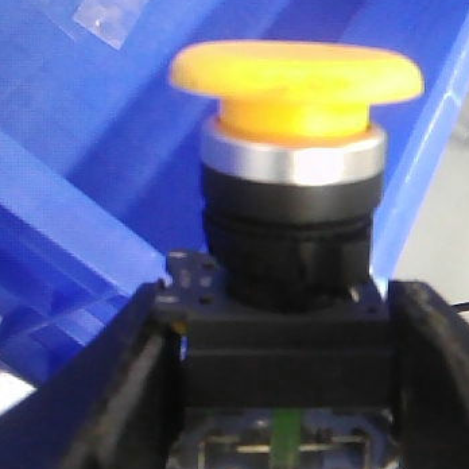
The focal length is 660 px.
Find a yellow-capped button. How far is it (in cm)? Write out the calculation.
Location: (283, 92)
Endpoints: (189, 90), (421, 90)
Apparent size = 421 − 189 = 232 px
Actual size ≈ 3.7 cm
Distance from the camera = focal length × actual size ÷ apparent size = 660 × 3.7 ÷ 232 = 10.5 cm
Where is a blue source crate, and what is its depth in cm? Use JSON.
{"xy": [23, 157], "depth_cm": 16.6}
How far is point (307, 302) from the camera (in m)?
0.108
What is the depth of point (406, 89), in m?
0.103
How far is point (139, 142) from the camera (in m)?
0.373
